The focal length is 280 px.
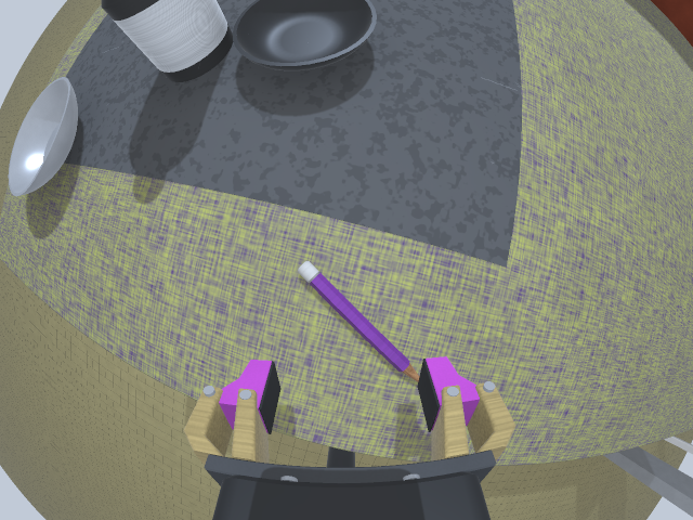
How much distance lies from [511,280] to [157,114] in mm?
279

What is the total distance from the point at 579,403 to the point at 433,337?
15.2 cm

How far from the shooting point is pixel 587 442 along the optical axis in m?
0.15

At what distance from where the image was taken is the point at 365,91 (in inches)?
6.43

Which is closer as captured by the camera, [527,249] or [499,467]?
[527,249]

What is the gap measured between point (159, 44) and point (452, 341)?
0.876ft

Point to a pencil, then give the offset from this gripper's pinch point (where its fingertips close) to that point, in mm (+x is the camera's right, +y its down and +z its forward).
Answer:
(356, 320), offset (4, -18, 35)

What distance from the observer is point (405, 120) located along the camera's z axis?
0.16 meters

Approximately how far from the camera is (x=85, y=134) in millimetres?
166

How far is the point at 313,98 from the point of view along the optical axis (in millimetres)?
163

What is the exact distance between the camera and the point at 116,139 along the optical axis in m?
0.17

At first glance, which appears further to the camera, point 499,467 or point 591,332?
point 499,467

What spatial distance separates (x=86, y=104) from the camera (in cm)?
16.8

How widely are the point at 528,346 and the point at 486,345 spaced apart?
0.03 meters

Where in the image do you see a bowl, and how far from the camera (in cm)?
(302,31), 16.2 cm

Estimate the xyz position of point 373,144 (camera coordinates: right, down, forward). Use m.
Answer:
(0.016, -0.070, 0.161)

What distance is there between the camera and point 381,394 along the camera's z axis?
0.510 ft

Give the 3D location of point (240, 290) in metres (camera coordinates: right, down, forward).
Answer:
(-0.062, 0.018, 0.159)
